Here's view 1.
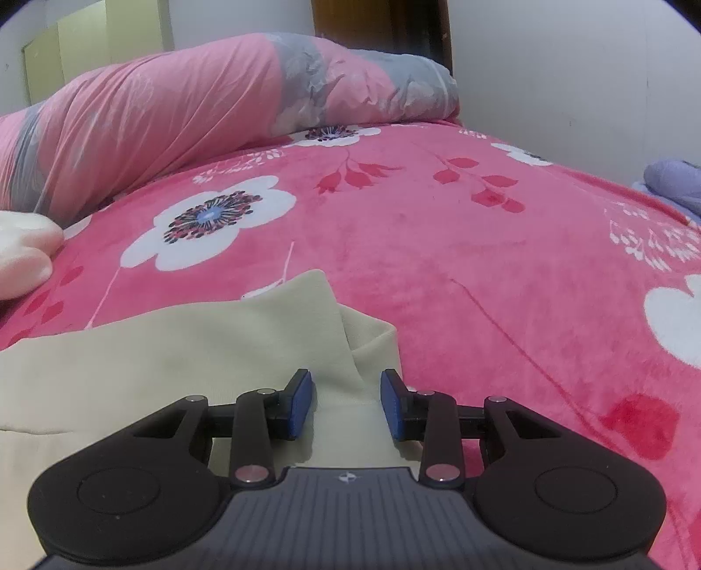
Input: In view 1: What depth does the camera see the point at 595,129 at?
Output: 840mm
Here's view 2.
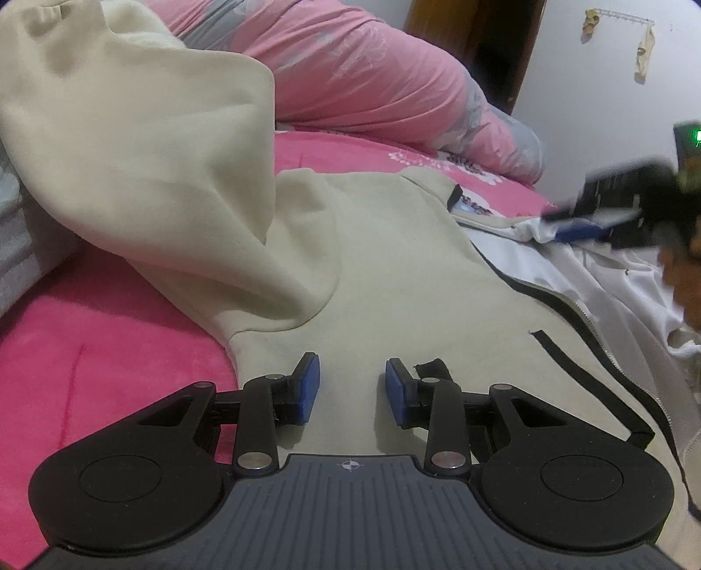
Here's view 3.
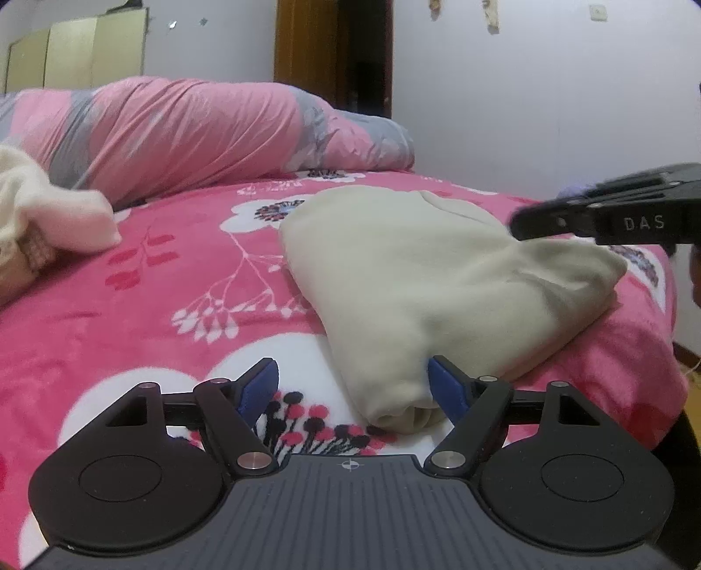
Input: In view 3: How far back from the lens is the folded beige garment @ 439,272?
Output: 187mm
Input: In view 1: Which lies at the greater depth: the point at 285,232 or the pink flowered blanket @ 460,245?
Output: the point at 285,232
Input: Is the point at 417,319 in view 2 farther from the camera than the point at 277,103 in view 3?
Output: no
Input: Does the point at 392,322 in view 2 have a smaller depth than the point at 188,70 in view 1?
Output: yes
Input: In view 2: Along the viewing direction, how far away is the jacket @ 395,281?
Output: 221mm
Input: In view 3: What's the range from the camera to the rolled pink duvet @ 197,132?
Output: 627mm
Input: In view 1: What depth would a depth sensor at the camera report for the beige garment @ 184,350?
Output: 148mm
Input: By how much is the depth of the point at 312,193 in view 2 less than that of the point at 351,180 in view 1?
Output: 169mm
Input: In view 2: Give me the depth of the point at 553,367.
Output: 174mm
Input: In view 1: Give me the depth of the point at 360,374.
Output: 143mm
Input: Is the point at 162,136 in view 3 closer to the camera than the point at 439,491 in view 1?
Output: no
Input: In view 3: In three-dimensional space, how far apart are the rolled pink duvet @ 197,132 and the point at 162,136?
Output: 84mm
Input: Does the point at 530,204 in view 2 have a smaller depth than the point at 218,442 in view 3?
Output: no
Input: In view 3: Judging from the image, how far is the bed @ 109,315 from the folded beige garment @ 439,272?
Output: 276mm
